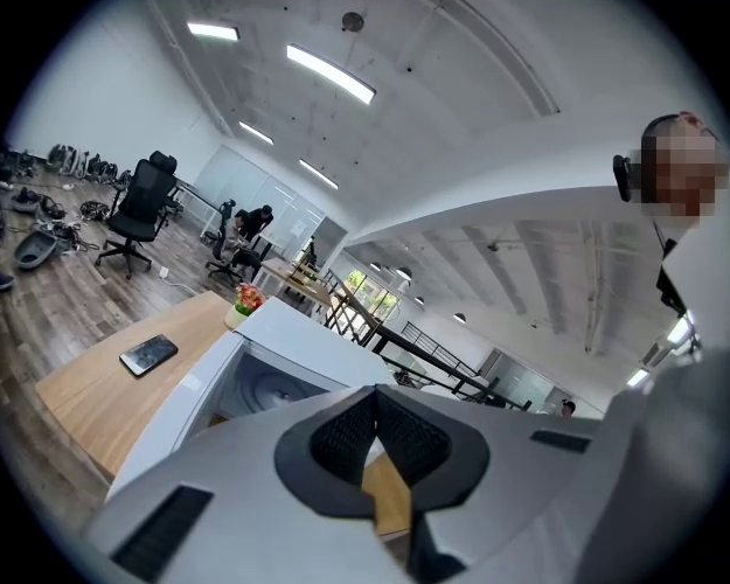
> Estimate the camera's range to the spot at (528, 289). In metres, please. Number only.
3.140
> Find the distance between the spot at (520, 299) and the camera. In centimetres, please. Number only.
364.4
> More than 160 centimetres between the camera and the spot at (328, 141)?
Yes
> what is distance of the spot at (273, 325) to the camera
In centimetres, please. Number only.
36.6
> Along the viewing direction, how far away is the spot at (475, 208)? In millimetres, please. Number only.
1111
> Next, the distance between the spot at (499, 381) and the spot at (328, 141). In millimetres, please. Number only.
8933
